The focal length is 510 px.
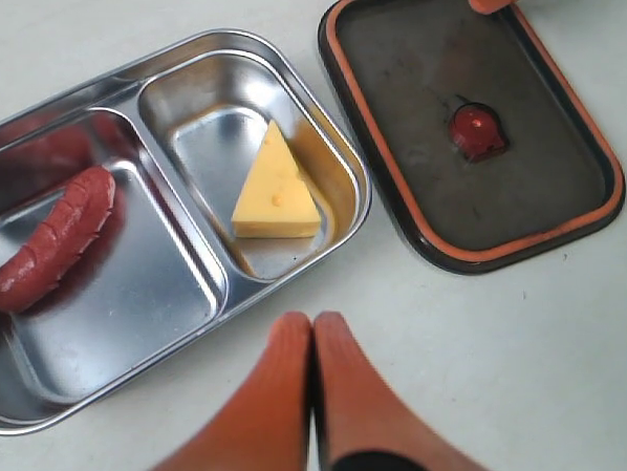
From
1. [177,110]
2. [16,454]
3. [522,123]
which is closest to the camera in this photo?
[16,454]

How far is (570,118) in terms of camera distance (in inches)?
14.33

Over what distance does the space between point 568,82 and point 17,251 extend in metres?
0.390

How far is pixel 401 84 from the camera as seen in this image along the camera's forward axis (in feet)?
1.189

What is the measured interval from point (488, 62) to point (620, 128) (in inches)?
4.08

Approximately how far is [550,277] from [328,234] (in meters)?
0.141

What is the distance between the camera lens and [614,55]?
39.4cm

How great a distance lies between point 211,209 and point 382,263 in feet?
0.366

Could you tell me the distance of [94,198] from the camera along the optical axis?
29.5cm

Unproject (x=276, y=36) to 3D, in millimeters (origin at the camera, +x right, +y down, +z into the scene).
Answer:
(-27, -145, 372)

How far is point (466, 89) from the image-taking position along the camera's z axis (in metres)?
0.365

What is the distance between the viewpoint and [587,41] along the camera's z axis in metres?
0.396

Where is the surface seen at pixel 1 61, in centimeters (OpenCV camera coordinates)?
(-21.1, -11.8, 34.6)

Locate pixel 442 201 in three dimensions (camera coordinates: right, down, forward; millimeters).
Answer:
(83, -22, 332)

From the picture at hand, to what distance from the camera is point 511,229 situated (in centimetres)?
32.9

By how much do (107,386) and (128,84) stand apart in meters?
0.165

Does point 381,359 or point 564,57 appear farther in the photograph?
point 564,57

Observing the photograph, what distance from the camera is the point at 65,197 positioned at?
292mm

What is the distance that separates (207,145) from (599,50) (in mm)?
304

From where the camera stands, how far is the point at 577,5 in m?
0.408

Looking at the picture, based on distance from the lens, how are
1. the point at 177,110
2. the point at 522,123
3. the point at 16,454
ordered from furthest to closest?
the point at 522,123 → the point at 177,110 → the point at 16,454

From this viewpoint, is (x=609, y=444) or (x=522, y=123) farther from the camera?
(x=522, y=123)

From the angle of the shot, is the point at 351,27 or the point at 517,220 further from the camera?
the point at 351,27
